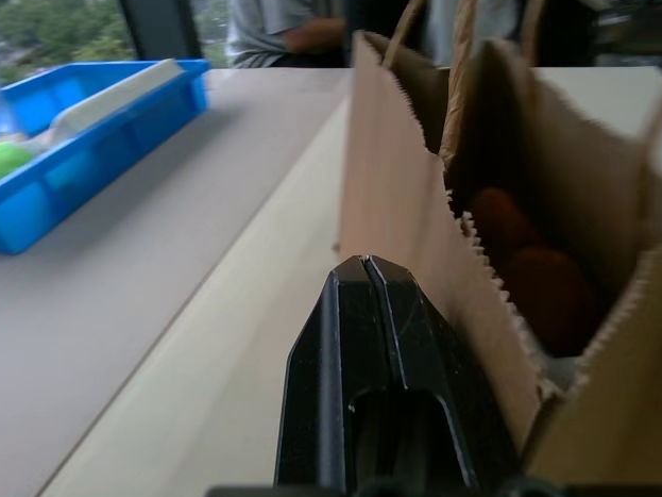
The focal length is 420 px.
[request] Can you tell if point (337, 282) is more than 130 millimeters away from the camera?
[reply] No
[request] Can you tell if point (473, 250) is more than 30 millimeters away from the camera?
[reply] Yes
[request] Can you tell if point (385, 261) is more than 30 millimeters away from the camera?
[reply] Yes
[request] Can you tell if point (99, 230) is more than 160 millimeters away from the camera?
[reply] Yes
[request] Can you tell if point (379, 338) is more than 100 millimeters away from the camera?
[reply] No
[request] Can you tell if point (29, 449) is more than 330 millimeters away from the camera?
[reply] No
